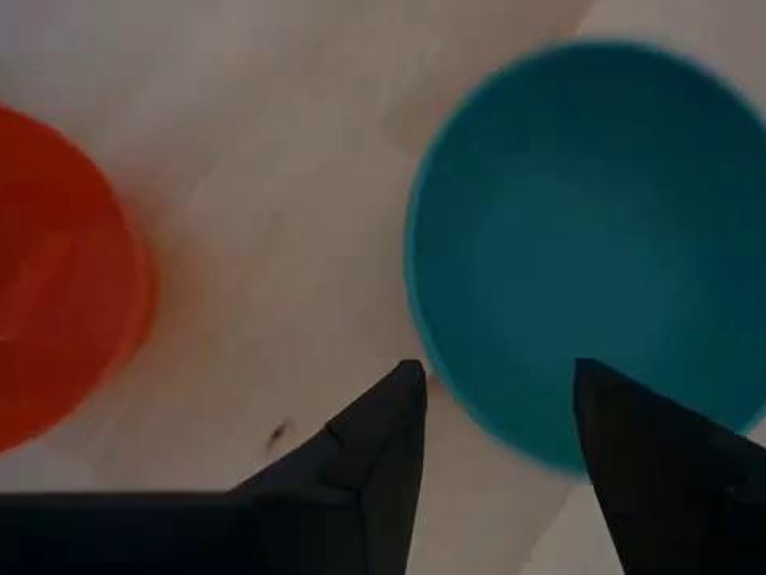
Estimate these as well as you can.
**Stitching this image onto the right end of a panorama, would the orange bowl near x=47, y=262 sit nearer the stitch line than the far edge?**
Yes.

**Splitting the image down the middle and listing items per half, on which half's list, left or right, does the blue bowl near x=610, y=237 not appear?**
Left.

